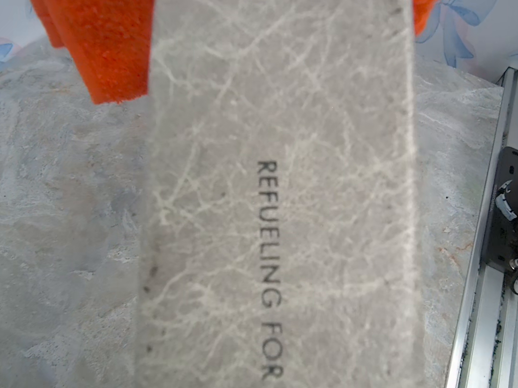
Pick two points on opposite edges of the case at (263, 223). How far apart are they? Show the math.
Physical span ≈ 6.0 cm
Opposite edges: (143, 223), (416, 223)
Span in the image = 416 - 143 = 273 px
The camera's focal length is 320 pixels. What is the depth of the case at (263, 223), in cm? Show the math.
Depth = focal length · physical span / span in the image = 320 · 6.0 / 273 = 7.0 cm
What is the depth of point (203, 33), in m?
0.075
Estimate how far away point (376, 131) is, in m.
0.070
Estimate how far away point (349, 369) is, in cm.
6.4
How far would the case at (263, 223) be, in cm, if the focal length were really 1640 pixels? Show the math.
Depth = focal length · physical span / span in the image = 1640 · 6.0 / 273 = 36.0 cm
